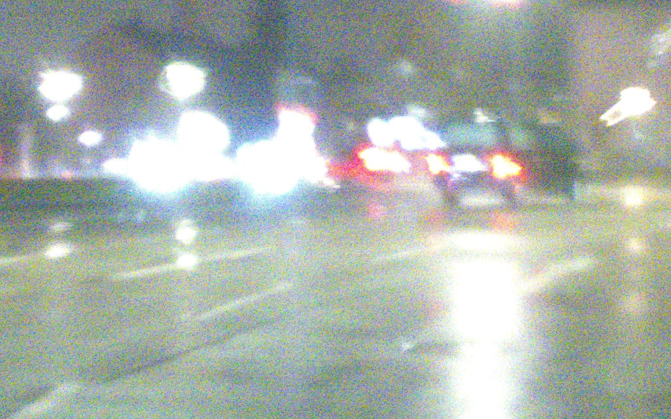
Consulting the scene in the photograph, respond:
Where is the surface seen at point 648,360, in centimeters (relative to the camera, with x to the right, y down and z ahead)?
(222, 106, 1108)

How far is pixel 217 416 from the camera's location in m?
8.58

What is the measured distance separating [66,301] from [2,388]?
4908 mm

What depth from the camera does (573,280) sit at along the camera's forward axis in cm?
1652

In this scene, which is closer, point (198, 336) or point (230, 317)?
point (198, 336)

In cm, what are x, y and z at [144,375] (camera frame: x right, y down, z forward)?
(-122, 106, 994)

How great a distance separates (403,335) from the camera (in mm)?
12202

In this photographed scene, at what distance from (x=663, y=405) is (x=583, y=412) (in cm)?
53

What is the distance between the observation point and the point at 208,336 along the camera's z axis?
11957mm

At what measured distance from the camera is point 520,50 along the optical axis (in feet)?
150

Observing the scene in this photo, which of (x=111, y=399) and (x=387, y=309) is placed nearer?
(x=111, y=399)

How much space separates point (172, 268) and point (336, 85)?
28538 mm

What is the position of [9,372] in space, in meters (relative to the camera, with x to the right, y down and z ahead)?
(-2.10, 1.04, 10.02)

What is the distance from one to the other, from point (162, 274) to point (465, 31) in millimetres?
30039

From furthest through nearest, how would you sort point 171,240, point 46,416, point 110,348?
point 171,240, point 110,348, point 46,416

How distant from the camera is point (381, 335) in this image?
1211 cm

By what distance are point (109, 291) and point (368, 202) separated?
99.1 ft

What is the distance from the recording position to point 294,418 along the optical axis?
8.44 metres

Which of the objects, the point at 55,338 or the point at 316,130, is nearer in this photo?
the point at 55,338

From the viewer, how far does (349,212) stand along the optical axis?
4561cm

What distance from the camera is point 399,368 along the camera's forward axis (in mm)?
10413

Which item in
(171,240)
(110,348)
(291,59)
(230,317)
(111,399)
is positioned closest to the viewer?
(111,399)

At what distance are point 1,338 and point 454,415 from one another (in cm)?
424
